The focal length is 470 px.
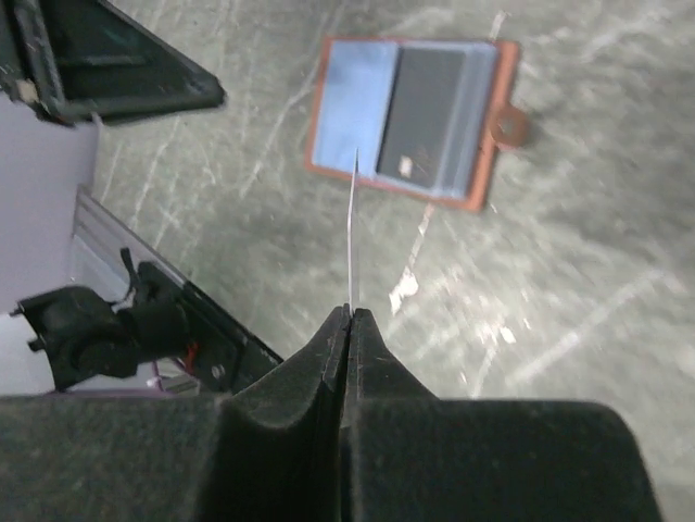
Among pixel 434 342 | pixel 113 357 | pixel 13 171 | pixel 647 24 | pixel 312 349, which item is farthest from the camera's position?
pixel 13 171

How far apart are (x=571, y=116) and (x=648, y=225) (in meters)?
0.074

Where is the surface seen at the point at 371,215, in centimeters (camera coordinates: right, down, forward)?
(1.9, -3.4, 36.0)

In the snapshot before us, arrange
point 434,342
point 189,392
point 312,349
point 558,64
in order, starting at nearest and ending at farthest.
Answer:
point 312,349 < point 558,64 < point 434,342 < point 189,392

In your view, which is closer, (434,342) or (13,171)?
(434,342)

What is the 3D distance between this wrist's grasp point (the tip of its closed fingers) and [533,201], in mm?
182

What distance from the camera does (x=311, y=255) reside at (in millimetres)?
405

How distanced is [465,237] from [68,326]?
34.5 centimetres

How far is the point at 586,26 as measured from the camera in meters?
0.253

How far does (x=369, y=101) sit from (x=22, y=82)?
0.672ft

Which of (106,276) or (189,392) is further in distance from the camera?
(106,276)

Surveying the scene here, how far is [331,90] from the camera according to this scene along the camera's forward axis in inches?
14.20

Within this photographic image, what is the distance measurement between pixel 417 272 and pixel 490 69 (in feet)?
0.467

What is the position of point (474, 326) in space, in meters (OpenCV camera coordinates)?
(0.086, 0.044, 0.315)

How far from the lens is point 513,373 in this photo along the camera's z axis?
11.81 inches

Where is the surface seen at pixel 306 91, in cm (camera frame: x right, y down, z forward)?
(-3.3, -14.0, 39.1)

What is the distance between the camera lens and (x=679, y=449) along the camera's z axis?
244 millimetres

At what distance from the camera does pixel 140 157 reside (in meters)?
0.574

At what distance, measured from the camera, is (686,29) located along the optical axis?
0.225m

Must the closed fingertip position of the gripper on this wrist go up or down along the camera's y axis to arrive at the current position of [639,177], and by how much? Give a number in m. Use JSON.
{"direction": "up", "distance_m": 0.063}

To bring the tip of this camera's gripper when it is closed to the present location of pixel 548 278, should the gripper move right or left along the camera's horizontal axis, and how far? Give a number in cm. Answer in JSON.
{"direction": "right", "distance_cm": 12.1}

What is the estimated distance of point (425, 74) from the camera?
301mm

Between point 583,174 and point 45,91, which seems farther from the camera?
point 583,174

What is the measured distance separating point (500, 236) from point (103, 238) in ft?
1.794

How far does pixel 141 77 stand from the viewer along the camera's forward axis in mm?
261

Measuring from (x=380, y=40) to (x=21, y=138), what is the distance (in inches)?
19.82

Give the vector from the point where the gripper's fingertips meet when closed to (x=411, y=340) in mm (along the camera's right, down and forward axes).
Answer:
(46, 41, 199)
